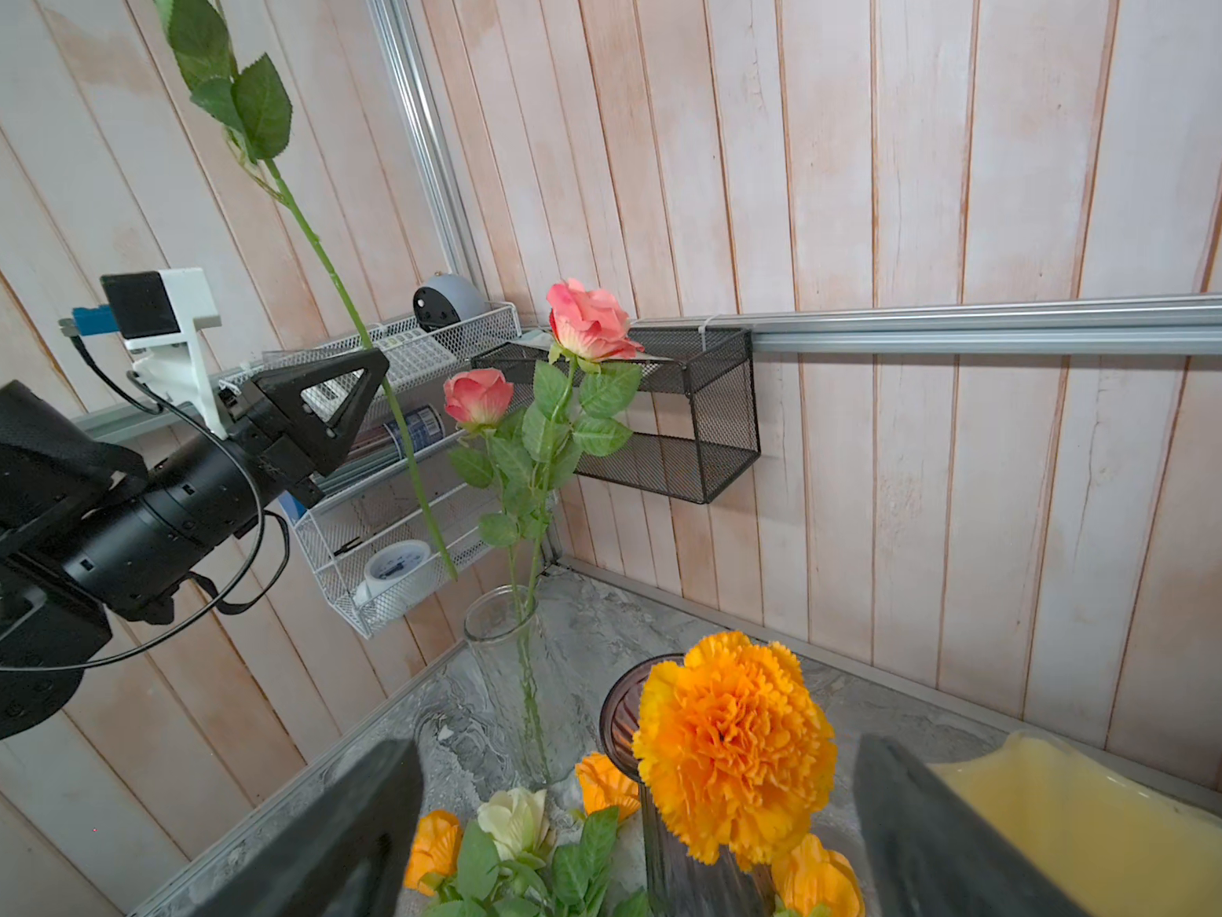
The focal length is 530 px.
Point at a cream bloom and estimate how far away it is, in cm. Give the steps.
Pixel: (511, 816)
Edges: (481, 827), (546, 820)
Apparent span = sqrt((546 - 481)^2 + (827 - 820)^2) = 65 px
True span: about 6.0 cm
Distance = focal length * true span / apparent span = 530 * 6.0 / 65 = 48.9 cm
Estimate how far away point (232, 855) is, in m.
0.59
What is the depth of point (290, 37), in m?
0.59
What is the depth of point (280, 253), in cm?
60.4
